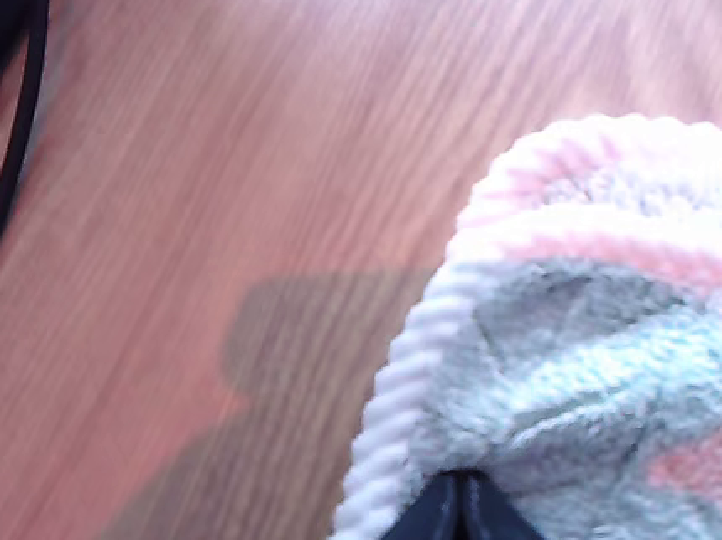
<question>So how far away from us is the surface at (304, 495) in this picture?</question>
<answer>0.145 m</answer>
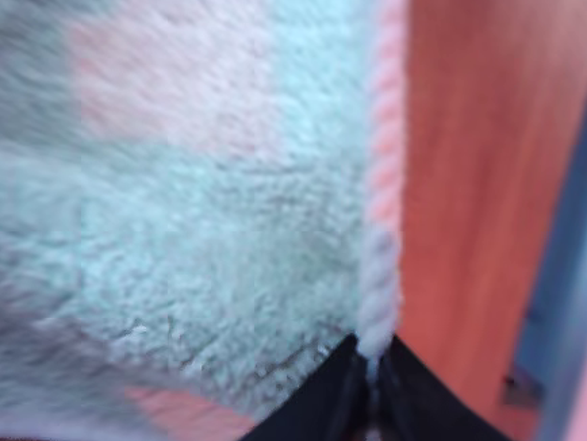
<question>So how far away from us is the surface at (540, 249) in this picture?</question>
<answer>0.230 m</answer>
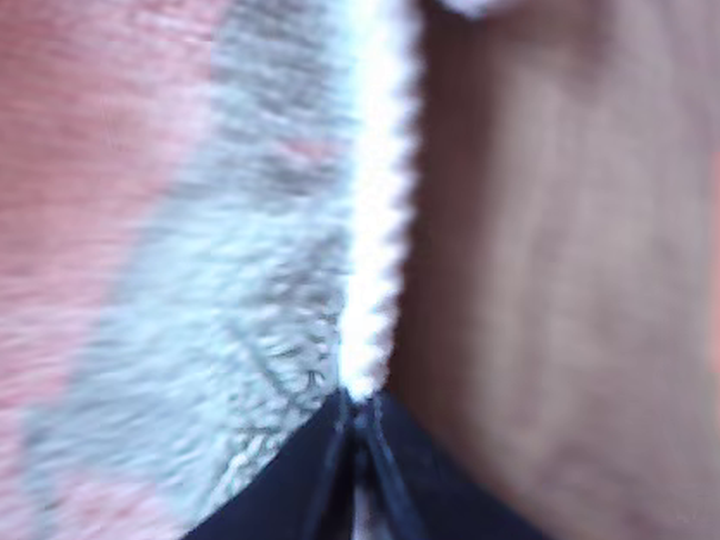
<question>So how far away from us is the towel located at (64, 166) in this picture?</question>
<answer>0.158 m</answer>
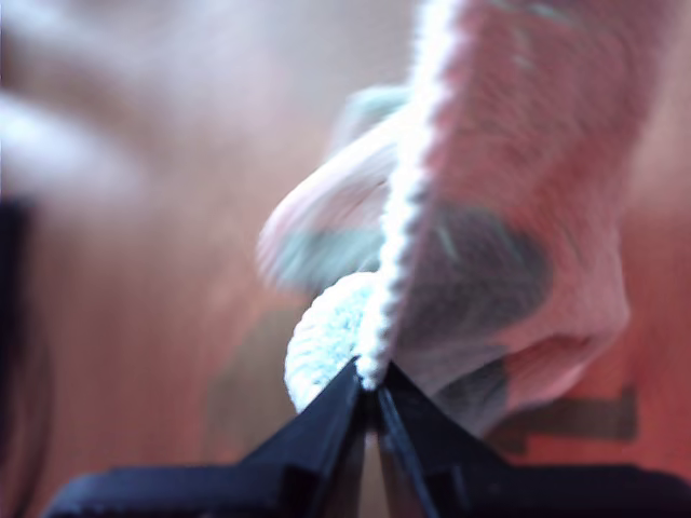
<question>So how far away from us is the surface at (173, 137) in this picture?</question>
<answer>0.281 m</answer>
